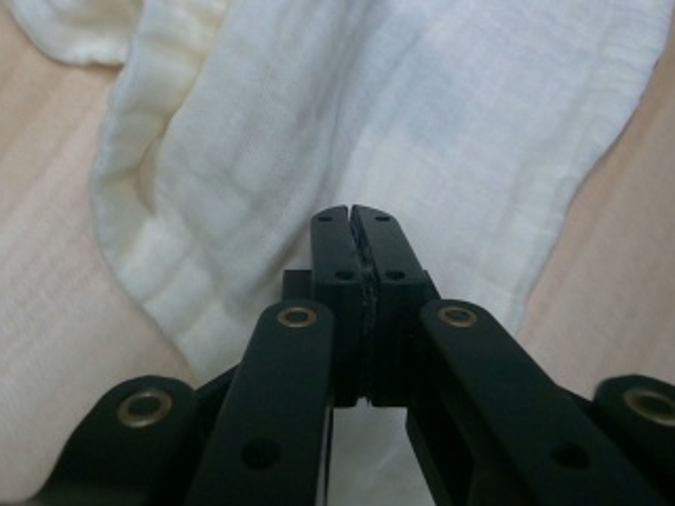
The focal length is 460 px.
Input: Estimate how far the surface at (414, 133) lies from the surface at (32, 72) in the physical scene. Answer in inches.
Output: They're about 4.0 in apart.
Input: The surface at (564, 131) or the surface at (258, 165): which one is farther away from the camera?
Output: The surface at (564, 131).
Input: Length of the straight line joining the surface at (34, 171) and the surface at (564, 131)? Answer in inches.
Output: It comes to 5.5 in.
